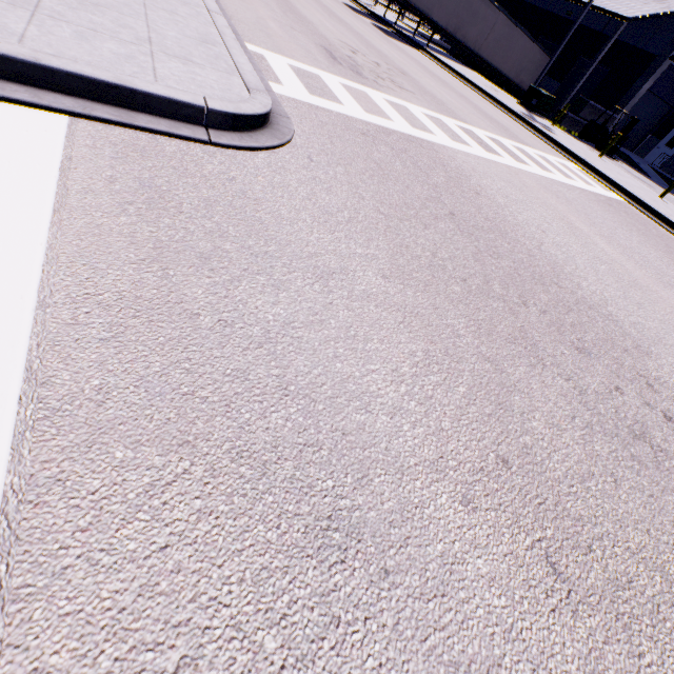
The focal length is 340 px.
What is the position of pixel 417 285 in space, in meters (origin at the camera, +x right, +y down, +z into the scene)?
(0.91, -0.57, 3.79)

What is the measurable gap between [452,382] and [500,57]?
115 feet

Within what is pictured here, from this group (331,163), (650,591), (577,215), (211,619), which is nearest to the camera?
(211,619)

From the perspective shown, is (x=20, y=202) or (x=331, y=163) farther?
(x=331, y=163)

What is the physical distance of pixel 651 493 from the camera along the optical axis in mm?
2996

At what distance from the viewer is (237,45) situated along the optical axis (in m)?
6.32

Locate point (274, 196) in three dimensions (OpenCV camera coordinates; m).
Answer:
(-0.73, -1.63, 3.91)

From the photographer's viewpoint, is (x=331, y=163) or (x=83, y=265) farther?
(x=331, y=163)

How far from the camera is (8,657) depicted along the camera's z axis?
1210 mm

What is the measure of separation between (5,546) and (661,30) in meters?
38.0

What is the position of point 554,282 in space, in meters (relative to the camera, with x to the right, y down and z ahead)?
(3.42, -0.85, 5.30)

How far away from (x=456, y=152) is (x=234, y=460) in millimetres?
9162

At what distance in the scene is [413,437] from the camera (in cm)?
246

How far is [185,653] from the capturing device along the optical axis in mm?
1372

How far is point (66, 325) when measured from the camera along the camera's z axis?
206 centimetres

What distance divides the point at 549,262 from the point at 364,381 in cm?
494

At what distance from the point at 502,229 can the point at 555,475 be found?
15.3 ft

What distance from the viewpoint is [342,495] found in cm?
200

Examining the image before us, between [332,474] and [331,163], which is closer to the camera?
[332,474]

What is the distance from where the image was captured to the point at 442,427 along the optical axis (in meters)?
2.62

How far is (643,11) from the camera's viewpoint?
19984 millimetres

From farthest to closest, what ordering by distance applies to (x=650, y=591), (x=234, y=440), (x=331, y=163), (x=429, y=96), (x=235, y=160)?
1. (x=429, y=96)
2. (x=331, y=163)
3. (x=235, y=160)
4. (x=650, y=591)
5. (x=234, y=440)

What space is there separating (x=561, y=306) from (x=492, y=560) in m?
3.99
